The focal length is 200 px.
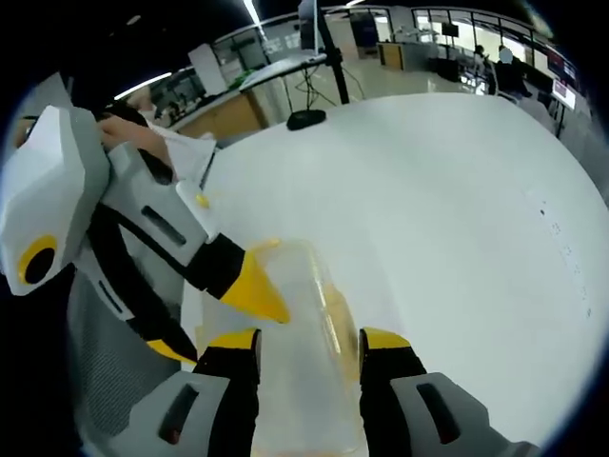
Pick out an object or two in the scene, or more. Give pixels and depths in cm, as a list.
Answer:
- container (314, 295): 20.8 cm
- table (457, 190): 22.6 cm

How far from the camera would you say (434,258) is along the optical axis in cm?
18.9

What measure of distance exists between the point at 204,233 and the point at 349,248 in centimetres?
17.4

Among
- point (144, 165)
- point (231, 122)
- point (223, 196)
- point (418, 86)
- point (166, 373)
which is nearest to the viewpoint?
point (144, 165)

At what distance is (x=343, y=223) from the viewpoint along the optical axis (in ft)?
0.821

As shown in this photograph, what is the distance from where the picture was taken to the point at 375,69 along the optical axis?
2.725 meters

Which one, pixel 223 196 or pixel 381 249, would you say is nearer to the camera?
pixel 381 249

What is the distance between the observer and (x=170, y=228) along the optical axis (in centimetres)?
7.9

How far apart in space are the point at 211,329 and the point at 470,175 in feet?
1.434

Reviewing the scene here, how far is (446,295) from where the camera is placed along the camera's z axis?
0.163m

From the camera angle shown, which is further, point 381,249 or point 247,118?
point 247,118

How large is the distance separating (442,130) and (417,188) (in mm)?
211

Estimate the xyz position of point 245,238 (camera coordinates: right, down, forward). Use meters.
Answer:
(-0.091, 0.006, 0.283)

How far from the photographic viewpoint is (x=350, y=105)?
470 mm

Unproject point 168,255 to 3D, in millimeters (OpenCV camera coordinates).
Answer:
(-68, 10, 81)

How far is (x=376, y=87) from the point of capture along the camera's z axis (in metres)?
2.305

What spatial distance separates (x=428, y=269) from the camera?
185 millimetres

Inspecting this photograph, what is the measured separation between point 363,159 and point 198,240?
0.298 m
